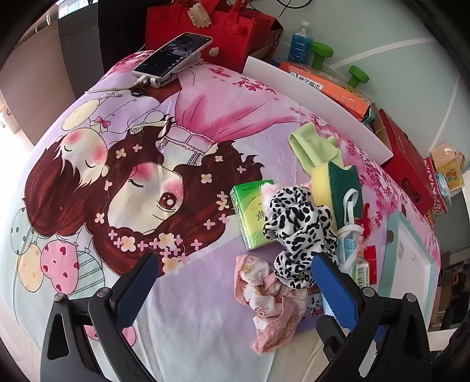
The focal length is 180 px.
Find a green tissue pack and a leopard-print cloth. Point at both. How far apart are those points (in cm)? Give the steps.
Green tissue pack: pixel (245, 197), depth ~ 17.1 cm
Leopard-print cloth: pixel (301, 226), depth ~ 11.9 cm
Offset in the image plane ~ 4.2 cm
Depth offset = 17.1 - 11.9 = 5.2 cm
Distance = sqrt(offset in the image plane**2 + depth offset**2) = sqrt(4.2**2 + 5.2**2) = 6.7 cm
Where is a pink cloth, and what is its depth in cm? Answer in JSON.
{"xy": [279, 306], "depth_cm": 12.9}
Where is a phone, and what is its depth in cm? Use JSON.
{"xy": [165, 60], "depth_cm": 22.1}
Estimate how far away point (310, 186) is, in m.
0.20
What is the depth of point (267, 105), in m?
0.27
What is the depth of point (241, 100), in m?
0.26
